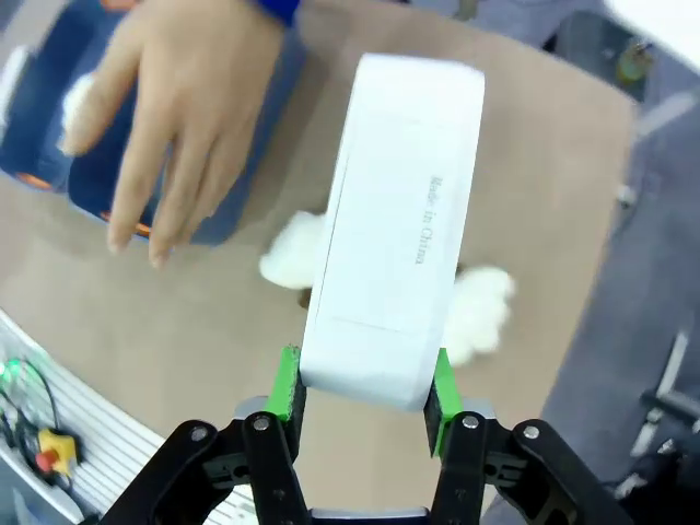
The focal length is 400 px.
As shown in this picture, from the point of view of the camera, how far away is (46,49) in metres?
0.382

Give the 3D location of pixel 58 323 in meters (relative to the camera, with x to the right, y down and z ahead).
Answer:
(-0.425, 0.077, 0.460)

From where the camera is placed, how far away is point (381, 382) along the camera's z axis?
12.7 centimetres

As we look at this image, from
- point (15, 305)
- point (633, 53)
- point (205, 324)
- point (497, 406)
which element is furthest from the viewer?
point (633, 53)

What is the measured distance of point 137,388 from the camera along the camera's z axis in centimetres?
43.7

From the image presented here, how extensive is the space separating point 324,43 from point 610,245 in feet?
3.975

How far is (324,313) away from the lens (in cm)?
13.0

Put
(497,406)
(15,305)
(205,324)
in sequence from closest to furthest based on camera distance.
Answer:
(497,406) → (205,324) → (15,305)

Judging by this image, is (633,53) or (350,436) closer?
(350,436)

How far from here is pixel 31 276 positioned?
0.471 m

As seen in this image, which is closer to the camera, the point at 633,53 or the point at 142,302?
the point at 142,302

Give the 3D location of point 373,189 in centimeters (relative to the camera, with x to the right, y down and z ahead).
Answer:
(0.7, -2.6, 12.6)

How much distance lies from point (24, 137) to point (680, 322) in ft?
6.217

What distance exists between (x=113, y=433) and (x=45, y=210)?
423mm

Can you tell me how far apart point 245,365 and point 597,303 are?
121.8cm

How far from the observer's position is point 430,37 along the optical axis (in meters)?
0.397

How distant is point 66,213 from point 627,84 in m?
1.256

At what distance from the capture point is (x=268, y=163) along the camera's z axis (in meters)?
0.418

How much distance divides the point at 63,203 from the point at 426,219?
56.4cm

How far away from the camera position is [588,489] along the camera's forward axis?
71 mm

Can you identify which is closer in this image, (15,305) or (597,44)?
(15,305)

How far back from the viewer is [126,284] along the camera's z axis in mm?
442

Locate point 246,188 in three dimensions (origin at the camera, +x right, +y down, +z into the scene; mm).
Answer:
(-112, -87, 407)
